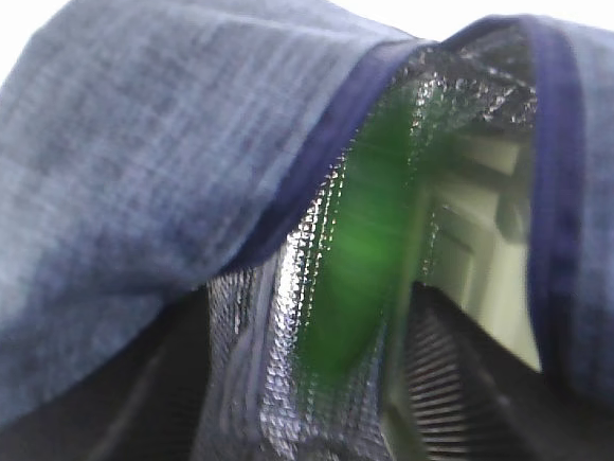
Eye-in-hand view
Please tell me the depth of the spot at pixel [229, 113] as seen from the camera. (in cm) In camera coordinates, the spot at pixel [229, 113] has a depth of 8.7 centimeters.
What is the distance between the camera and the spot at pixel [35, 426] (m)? The estimated depth of the spot at pixel [35, 426] from the camera is 0.070 meters.
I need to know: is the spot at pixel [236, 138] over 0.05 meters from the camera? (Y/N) Y
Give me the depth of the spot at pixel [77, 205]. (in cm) In camera coordinates, the spot at pixel [77, 205] has a depth of 8.4 centimeters.
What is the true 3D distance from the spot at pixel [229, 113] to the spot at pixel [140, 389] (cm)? A string stretched from the spot at pixel [229, 113] to the spot at pixel [140, 389] would measure 4.5 centimeters.
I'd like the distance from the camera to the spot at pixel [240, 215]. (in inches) Measured from the camera, the spot at pixel [240, 215] is 3.4 inches away.
